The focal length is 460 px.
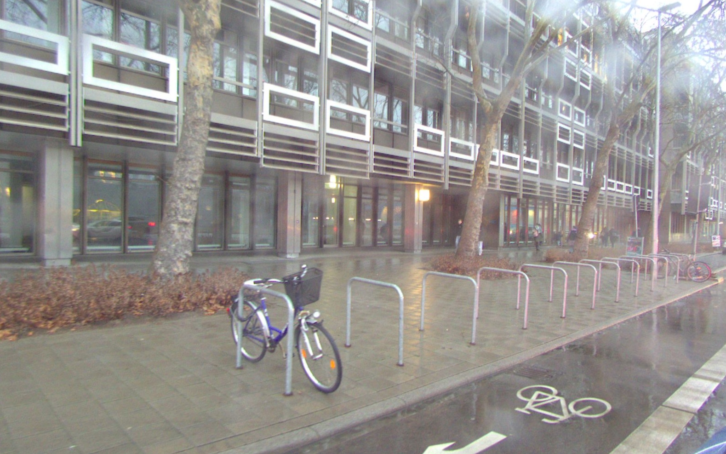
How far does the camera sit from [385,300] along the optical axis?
8786 mm

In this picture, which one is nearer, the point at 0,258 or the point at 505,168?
the point at 0,258

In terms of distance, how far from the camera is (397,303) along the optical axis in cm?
851

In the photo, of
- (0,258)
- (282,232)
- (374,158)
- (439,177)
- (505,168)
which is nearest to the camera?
(0,258)

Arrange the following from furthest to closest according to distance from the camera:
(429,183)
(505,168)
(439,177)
(505,168)
(429,183)
(439,177)

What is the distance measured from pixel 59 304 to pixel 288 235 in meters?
10.6

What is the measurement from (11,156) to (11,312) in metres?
10.1

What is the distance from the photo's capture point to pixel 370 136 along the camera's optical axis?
1731cm

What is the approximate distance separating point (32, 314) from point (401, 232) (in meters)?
22.9

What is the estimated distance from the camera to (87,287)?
6241mm

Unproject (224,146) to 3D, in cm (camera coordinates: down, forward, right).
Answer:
(-234, 1370, -423)

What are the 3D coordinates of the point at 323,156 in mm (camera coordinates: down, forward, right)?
(-2304, 15473, -1340)

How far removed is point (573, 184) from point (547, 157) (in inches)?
97.1

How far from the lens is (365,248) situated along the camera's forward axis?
2159 cm

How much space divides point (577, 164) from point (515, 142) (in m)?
7.01

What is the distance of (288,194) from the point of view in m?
16.3

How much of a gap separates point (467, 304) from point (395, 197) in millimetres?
19272

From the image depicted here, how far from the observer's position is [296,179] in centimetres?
1659

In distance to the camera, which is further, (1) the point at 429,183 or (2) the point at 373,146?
(1) the point at 429,183

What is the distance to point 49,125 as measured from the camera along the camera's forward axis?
977cm

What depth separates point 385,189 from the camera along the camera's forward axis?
86.0 ft

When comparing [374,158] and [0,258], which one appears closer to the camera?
[0,258]

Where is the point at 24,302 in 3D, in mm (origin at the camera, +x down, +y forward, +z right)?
(961, 5820, -4504)
